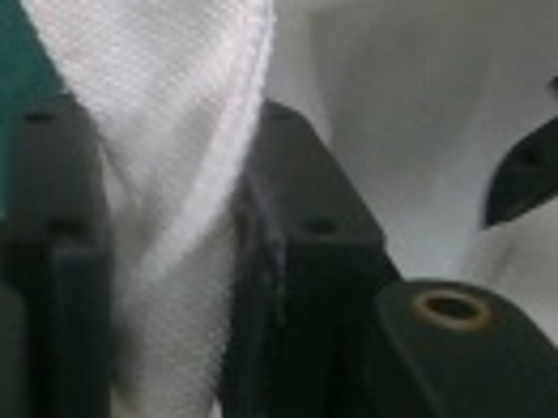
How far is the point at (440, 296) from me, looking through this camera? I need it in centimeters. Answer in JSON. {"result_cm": 8.2}
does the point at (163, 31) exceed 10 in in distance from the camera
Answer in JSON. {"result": false}
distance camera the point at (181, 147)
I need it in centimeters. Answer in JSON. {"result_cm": 9.8}
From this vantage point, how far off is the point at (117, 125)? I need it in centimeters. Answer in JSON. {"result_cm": 10.1}
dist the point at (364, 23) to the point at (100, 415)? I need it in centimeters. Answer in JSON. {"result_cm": 11.6}
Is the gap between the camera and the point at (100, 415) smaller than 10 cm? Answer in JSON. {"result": true}
